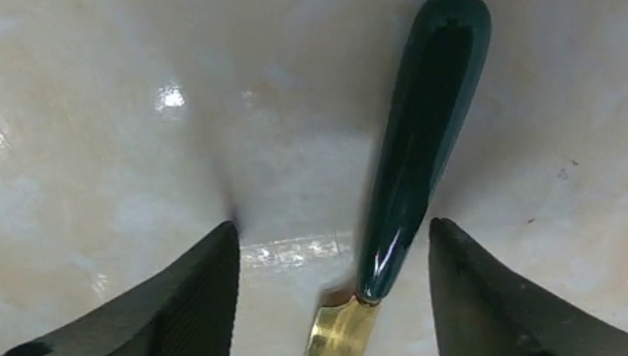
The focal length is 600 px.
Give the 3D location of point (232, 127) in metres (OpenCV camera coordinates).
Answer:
(-0.018, -0.011, 0.131)

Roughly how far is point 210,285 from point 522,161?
7.7 cm

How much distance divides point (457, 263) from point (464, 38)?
4.2 centimetres

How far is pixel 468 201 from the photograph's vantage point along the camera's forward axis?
14.7cm

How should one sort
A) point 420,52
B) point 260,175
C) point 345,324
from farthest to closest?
point 345,324 → point 260,175 → point 420,52

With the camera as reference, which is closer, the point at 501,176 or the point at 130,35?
the point at 130,35

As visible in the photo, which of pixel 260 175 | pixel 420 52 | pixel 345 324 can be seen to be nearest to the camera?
pixel 420 52

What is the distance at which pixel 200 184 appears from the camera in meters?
0.14

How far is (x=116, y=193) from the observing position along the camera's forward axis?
0.470 feet

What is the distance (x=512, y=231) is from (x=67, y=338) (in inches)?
4.41

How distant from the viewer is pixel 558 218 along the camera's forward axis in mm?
151

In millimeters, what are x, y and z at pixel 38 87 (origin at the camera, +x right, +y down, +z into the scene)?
(-56, -18, 123)

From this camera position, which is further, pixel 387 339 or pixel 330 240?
pixel 387 339

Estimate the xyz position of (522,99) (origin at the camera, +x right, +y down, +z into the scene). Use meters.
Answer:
(0.045, -0.017, 0.127)

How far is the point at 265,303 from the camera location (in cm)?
17.1

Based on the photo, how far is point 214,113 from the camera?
129 mm

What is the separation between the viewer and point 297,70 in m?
0.12

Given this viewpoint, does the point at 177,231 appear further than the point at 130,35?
Yes

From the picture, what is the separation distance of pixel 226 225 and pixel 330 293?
0.143 feet

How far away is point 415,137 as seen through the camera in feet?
0.41

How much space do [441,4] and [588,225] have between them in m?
0.08

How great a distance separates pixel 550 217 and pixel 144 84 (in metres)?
0.10

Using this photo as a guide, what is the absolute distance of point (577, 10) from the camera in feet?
0.37
